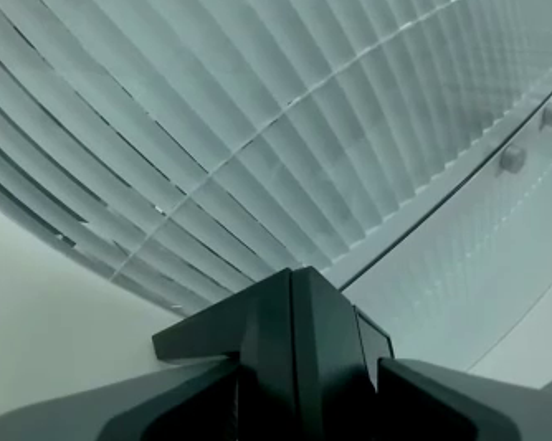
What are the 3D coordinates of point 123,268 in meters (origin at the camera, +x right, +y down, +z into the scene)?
(-0.127, 0.037, 0.191)

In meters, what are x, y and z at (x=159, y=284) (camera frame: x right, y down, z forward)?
(-0.102, 0.054, 0.207)

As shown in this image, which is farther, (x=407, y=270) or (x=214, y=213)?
(x=407, y=270)

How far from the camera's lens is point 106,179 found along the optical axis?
0.159 metres

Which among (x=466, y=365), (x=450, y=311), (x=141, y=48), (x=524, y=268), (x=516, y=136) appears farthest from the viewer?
(x=466, y=365)

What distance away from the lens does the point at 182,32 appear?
13.3 cm

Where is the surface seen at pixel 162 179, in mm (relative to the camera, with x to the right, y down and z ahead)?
(-79, -29, 171)

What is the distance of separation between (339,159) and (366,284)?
131mm

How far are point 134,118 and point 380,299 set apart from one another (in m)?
0.314

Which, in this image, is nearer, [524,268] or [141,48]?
[141,48]

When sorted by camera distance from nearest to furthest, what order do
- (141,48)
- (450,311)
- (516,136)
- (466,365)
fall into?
(141,48)
(516,136)
(450,311)
(466,365)

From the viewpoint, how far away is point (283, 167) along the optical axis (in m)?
0.191

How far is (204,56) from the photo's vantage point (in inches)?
5.63

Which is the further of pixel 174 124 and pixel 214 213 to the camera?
pixel 214 213

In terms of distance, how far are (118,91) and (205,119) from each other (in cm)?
5.8

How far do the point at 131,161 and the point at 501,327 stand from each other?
3.741ft

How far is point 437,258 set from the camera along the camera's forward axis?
289 millimetres

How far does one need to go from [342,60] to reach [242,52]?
2.80 inches

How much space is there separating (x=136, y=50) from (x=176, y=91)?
0.036 metres

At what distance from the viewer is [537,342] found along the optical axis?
67.1 cm

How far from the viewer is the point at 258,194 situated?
7.73 inches

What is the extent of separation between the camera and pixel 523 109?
0.206m

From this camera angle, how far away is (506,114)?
214 millimetres
